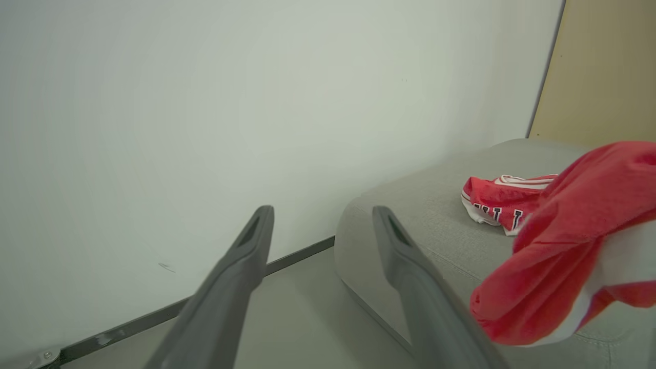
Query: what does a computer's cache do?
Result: It keeps frequently used data close at hand so it can be accessed faster.
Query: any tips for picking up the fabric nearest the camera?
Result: pinch a fold and lift gently
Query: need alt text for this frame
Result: A gripper's two open fingers face a pale wall, with red and white fabric items on a grey padded seat to the right.
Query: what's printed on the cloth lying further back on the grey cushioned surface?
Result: dark lettering with white outlines
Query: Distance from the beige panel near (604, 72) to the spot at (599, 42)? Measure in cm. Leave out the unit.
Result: 15.2
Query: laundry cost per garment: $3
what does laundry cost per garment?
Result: $3
